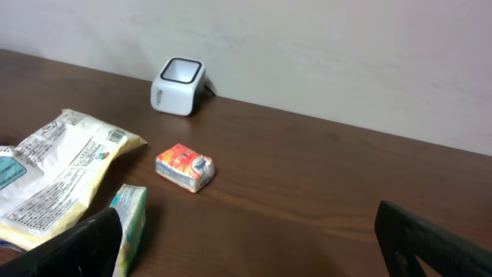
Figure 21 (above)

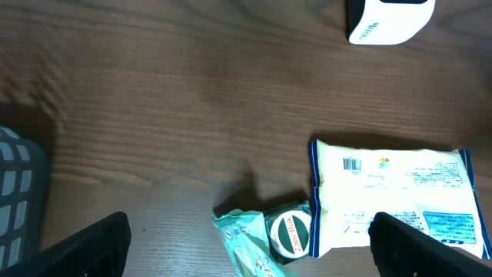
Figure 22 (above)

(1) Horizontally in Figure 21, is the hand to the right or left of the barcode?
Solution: Right.
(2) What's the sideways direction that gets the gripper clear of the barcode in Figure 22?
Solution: Left.
